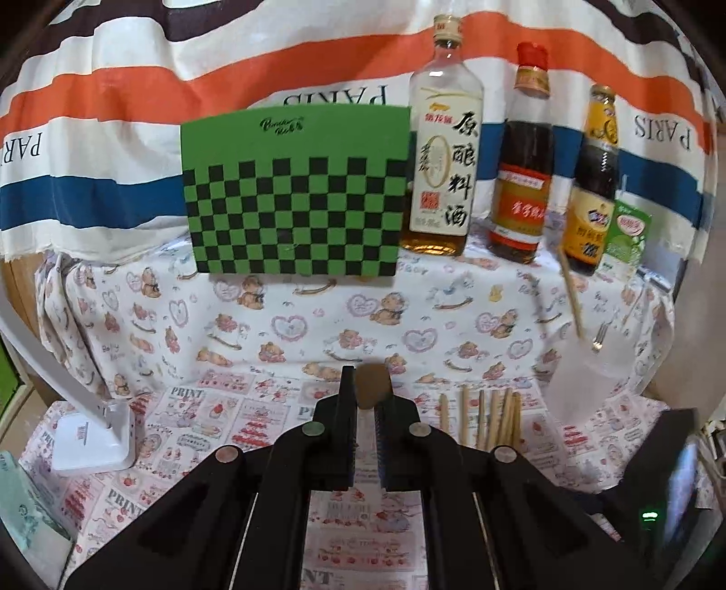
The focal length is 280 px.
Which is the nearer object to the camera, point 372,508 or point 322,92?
point 372,508

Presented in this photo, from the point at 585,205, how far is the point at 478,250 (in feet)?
0.489

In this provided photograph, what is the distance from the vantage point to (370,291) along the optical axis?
24.8cm

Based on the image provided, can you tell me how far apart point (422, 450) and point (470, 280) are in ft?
0.668

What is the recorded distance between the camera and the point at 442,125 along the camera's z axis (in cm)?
19.8

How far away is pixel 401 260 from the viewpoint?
0.246 metres

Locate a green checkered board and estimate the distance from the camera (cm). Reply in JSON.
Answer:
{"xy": [295, 191], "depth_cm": 18.1}

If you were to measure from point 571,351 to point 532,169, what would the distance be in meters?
0.192

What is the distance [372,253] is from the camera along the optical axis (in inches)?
8.23

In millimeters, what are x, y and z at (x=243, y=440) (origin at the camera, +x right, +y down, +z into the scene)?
(-112, 130, 226)

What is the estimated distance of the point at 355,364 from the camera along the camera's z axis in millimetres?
294

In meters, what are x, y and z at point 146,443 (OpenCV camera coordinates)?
(-0.225, 0.147, 0.199)

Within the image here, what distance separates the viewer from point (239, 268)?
0.213 m

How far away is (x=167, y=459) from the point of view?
0.615 ft

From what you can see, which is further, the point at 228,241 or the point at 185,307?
the point at 185,307

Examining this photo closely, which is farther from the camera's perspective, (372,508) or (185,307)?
(185,307)

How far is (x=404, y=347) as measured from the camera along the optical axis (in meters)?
0.284

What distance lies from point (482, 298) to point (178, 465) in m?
0.334
